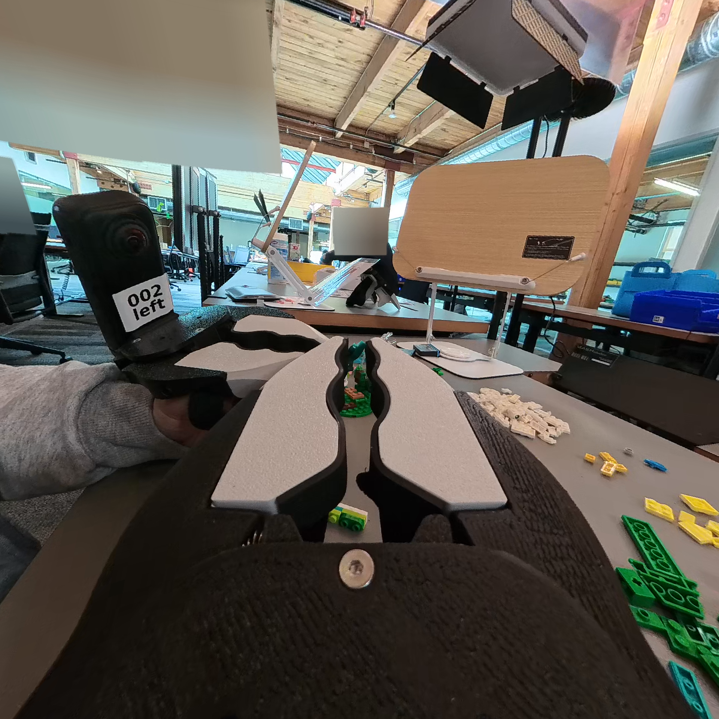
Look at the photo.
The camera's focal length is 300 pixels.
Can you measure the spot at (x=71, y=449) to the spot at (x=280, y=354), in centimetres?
17.7 centimetres

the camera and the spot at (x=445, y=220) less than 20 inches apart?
nope

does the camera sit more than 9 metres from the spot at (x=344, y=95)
nope

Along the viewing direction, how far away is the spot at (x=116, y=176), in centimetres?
490.4 centimetres

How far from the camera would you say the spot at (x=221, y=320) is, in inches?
8.2 inches

